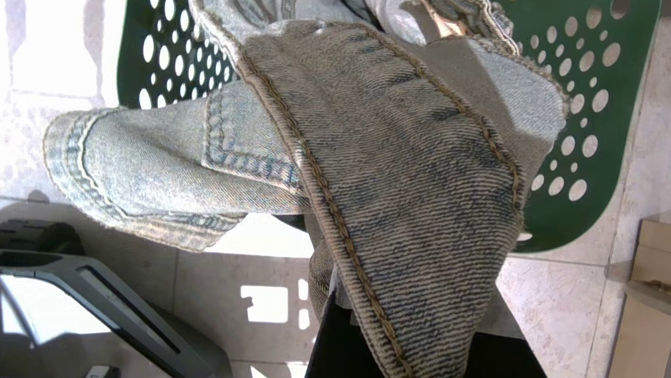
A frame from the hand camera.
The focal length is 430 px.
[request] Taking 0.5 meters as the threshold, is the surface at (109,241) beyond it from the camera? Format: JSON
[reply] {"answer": true}
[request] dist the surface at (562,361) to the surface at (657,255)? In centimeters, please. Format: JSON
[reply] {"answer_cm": 22.4}
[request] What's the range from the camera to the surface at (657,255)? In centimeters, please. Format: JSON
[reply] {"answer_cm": 60.6}
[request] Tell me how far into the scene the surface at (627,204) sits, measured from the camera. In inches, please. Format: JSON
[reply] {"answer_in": 25.5}
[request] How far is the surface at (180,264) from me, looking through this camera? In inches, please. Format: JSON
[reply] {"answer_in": 24.0}
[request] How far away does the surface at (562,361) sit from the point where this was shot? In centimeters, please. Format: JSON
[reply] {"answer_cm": 66.7}
